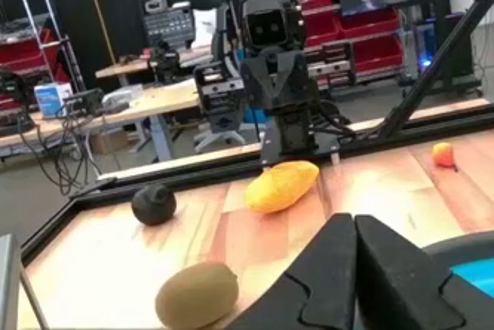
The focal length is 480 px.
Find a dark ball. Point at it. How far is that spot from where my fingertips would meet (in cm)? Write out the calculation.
Where the fingertips would meet: at (355, 240), depth ≈ 11.0 cm
Dark ball: at (153, 201), depth ≈ 64.7 cm
Forward = object depth - fingertip depth = 64.7 - 11.0 = 53.7 cm
Right of the fingertips ≈ -22.2 cm
Down from the fingertips ≈ 4.2 cm
Distance = sqrt(forward^2 + right^2 + down^2) = sqrt(53.7^2 + (-22.2)^2 + 4.2^2) = 58.3 cm
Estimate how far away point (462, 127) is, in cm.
75.6
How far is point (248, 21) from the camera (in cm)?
55.3
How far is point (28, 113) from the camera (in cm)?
228.1
